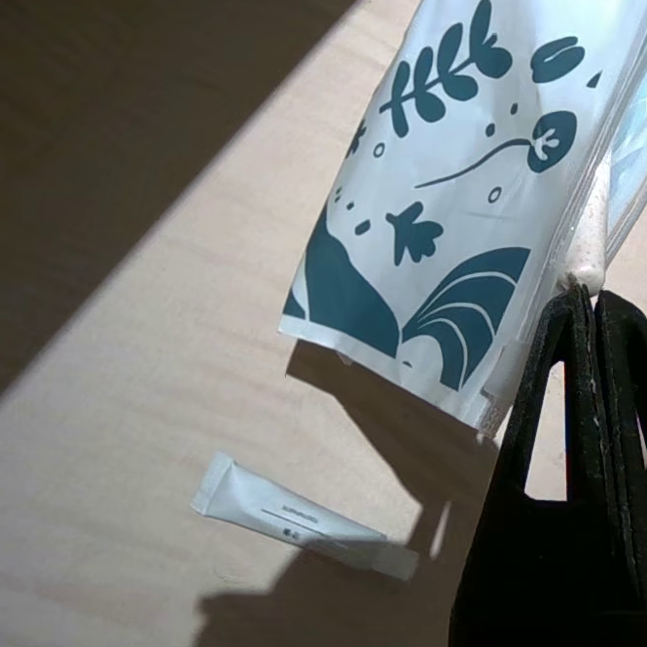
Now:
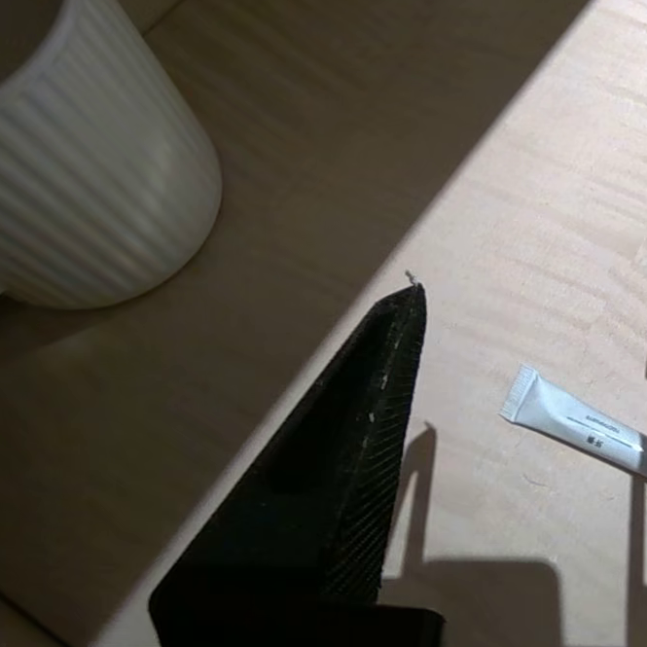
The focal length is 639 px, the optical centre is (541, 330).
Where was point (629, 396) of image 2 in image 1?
[341, 475]
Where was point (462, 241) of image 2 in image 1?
[156, 308]
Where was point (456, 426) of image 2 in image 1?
[137, 523]
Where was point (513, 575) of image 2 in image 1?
out of view
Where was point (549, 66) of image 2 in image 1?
[272, 108]
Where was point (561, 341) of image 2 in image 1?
[267, 418]
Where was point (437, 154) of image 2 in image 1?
[131, 205]
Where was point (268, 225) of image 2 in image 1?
out of view
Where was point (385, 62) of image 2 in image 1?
[71, 93]
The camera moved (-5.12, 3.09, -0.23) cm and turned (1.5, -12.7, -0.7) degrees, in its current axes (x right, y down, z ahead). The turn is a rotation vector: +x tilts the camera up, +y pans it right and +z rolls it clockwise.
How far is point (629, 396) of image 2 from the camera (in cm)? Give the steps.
Same point in image 1: (341, 475)
Lens distortion: small
Corrected for the turn = (341, 475) rotated by (-1.5, 12.7, 0.7) degrees = (486, 485)
Parallax in x = 486 − 629 = -143 px
Pixels from centre = 486 − 541 = -55 px
Depth = (focal length × move right − pixels from centre × move ahead) / parallax = (639 × (-5.12) − (-55) × (-0.23)) / (-143) = (-3271.68 − 12.65) / (-143) = -3284.33 / (-143) = 23.0 cm
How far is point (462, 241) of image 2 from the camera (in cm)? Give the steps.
Same point in image 1: (156, 308)
Lens distortion: small
Corrected for the turn = (156, 308) rotated by (-1.5, 12.7, 0.7) degrees = (329, 323)
Parallax in x = 329 − 462 = -133 px
Pixels from centre = 329 − 541 = -212 px
Depth = (focal length × move right − pixels from centre × move ahead) / parallax = (639 × (-5.12) − (-212) × (-0.23)) / (-133) = (-3271.68 − 48.76) / (-133) = -3320.44 / (-133) = 25.0 cm
